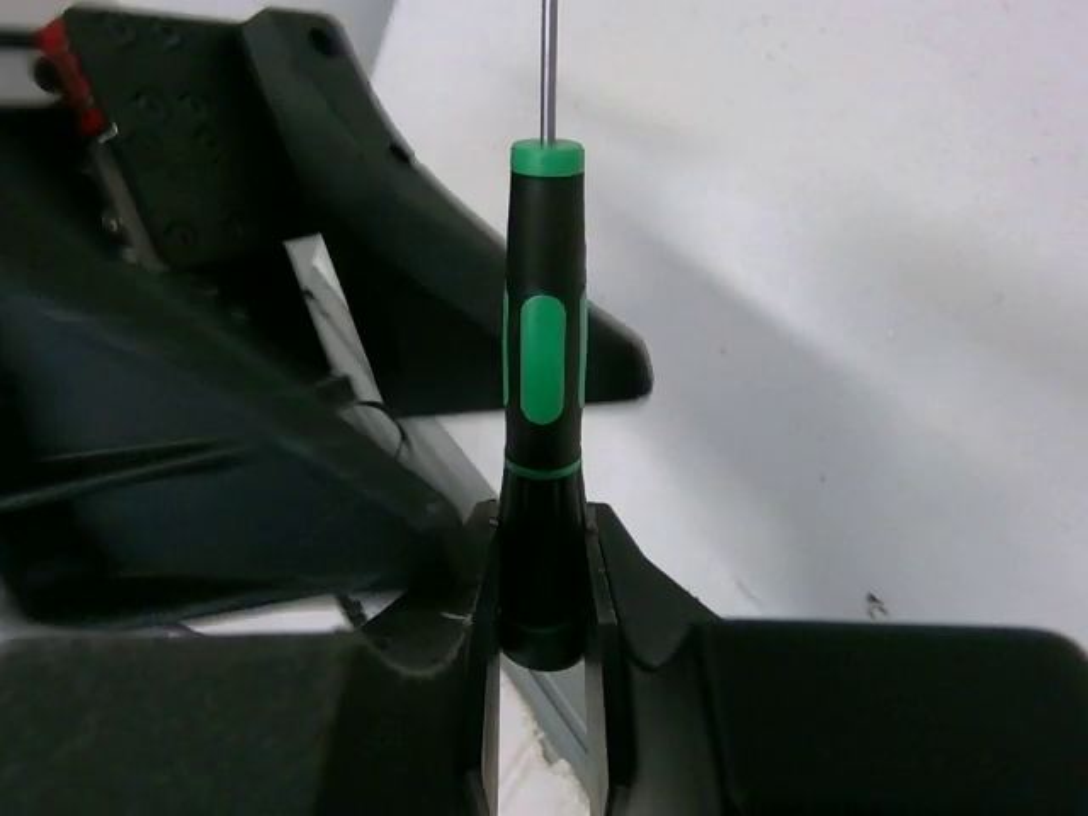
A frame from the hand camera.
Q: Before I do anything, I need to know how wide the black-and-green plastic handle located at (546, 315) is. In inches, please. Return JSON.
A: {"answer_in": 0.5}
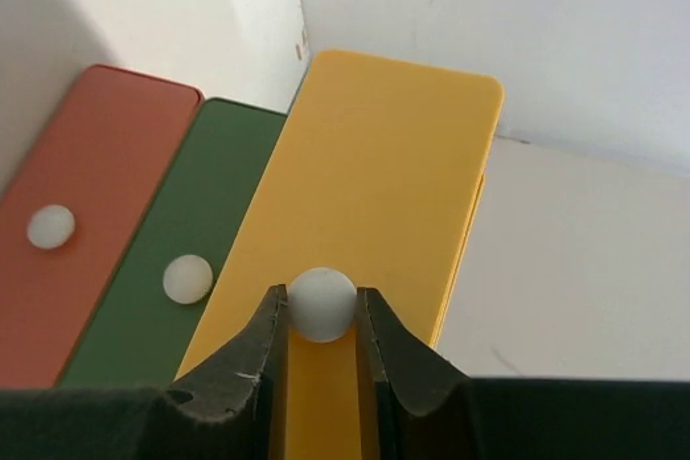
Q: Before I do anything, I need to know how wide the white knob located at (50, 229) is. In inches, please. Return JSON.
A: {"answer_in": 0.9}
